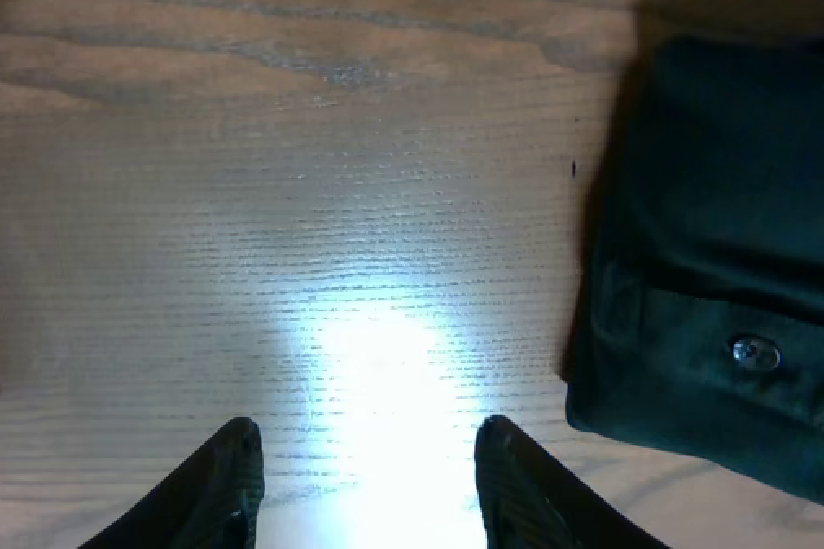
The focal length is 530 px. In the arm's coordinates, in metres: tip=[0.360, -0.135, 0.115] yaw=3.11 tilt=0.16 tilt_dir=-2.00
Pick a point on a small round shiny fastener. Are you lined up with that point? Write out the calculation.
Small round shiny fastener: pixel (754, 352)
Where the gripper would land: (350, 246)
Offset right in the picture: about 0.135 m
Offset up in the picture: about -0.022 m
Picture right, in the arm's axes = (cos(yaw), sin(yaw)) = (cos(3.11), sin(3.11)) = (-1.000, 0.032)
Picture up, in the arm's axes = (-sin(yaw), cos(yaw)) = (-0.032, -1.000)
Move = offset right * picture right + offset up * picture up = 0.135 * (-1.000, 0.032) + (-0.022) * (-0.032, -1.000) = (-0.134, 0.026) m
New position = tip + move = (0.360, -0.135) + (-0.134, 0.026) = (0.226, -0.109) m
Distance to move = sqrt((-0.134)^2 + 0.026^2) = 0.136 m
Lined up (within 0.02 m)? 0.136 >= 0.02, so no
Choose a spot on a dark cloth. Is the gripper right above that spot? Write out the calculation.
Dark cloth: pixel (741, 246)
Where the gripper would land: (350, 246)
Offset right in the picture: about 0.128 m
Offset up in the picture: about 0.014 m
Picture right, in the arm's axes = (cos(yaw), sin(yaw)) = (cos(3.11), sin(3.11)) = (-1.000, 0.032)
Picture up, in the arm's axes = (-sin(yaw), cos(yaw)) = (-0.032, -1.000)
Move = offset right * picture right + offset up * picture up = 0.128 * (-1.000, 0.032) + 0.014 * (-0.032, -1.000) = (-0.128, -0.010) m
New position = tip + move = (0.360, -0.135) + (-0.128, -0.010) = (0.232, -0.145) m
Distance to move = sqrt((-0.128)^2 + (-0.010)^2) = 0.128 m
Lined up (within 0.02 m)? 0.128 >= 0.02, so no
